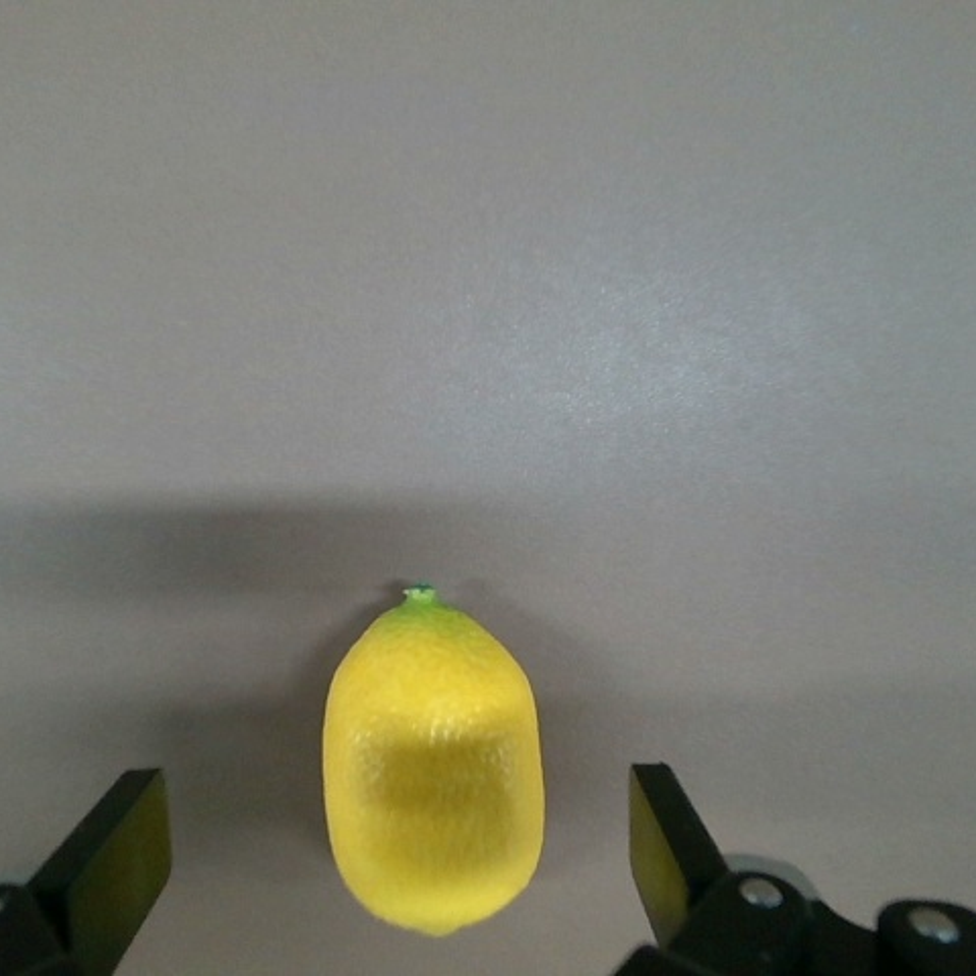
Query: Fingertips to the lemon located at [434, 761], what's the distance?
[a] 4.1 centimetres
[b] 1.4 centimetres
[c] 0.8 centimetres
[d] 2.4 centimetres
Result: [d] 2.4 centimetres
